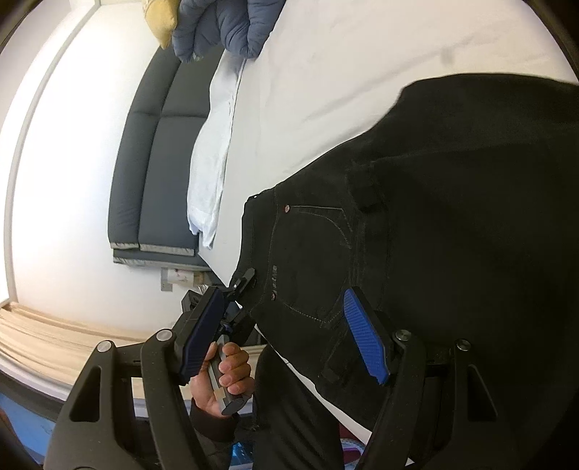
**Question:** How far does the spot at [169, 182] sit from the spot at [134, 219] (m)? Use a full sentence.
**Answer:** The spot at [169, 182] lies at a distance from the spot at [134, 219] of about 0.384 meters.

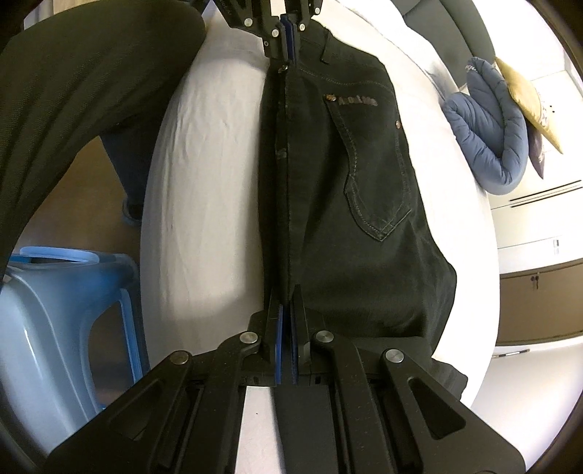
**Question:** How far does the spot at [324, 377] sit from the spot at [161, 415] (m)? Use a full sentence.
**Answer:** The spot at [324, 377] lies at a distance from the spot at [161, 415] of about 0.056 meters.

